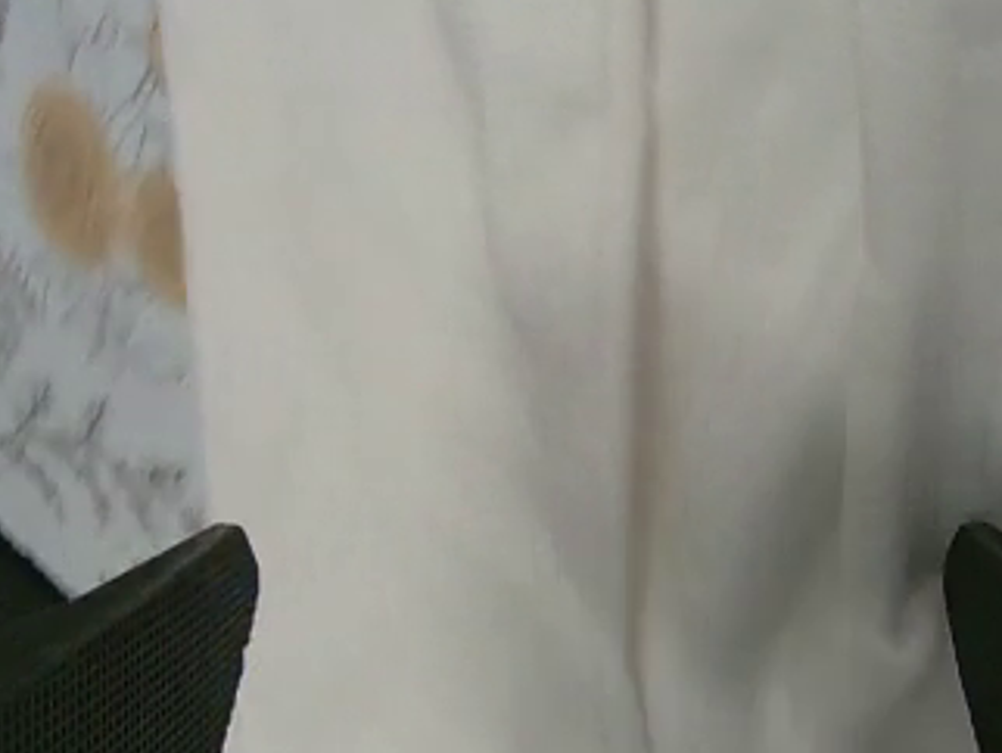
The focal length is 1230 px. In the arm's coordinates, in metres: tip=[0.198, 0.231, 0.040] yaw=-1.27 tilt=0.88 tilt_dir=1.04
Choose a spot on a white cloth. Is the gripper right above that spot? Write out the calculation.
White cloth: pixel (801, 104)
Where the gripper would land: (734, 490)
Error right in the picture ≈ 0.007 m
Error up in the picture ≈ 0.053 m
Picture right, in the arm's axes = (cos(yaw), sin(yaw)) = (cos(-1.27), sin(-1.27)) = (0.296, -0.955)
Picture up, in the arm's axes = (-sin(yaw), cos(yaw)) = (0.955, 0.296)
Move = error right × picture right + error up × picture up = 0.007 × (0.296, -0.955) + 0.053 × (0.955, 0.296) = (0.053, 0.009) m
New position = tip + move = (0.198, 0.231) + (0.053, 0.009) = (0.251, 0.240) m
Distance to move = √(0.053² + 0.009²) = 0.054 m
Lined up (within 0.02 m)? 0.054 ≥ 0.02, so no
